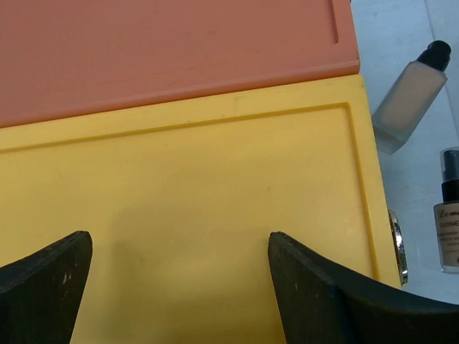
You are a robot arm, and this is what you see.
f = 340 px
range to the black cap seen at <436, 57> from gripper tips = 0.274 m.
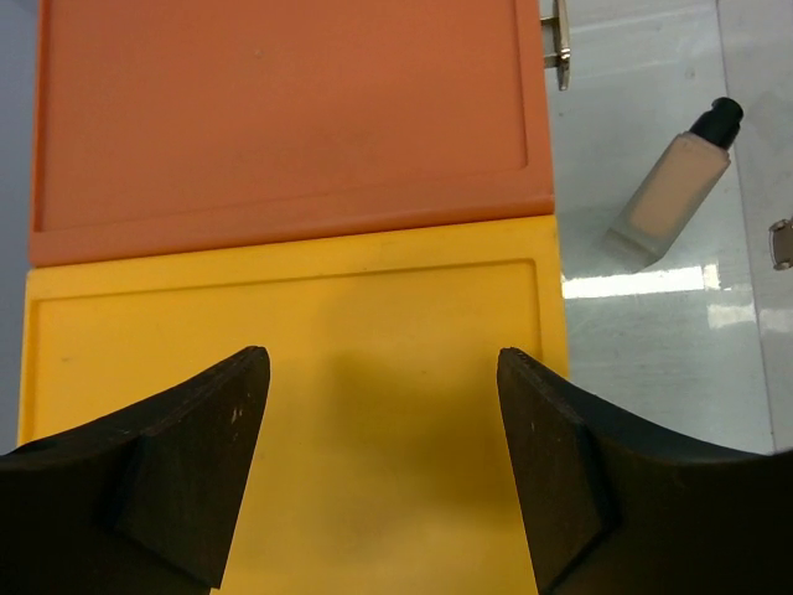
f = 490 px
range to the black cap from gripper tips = 0.245 m.
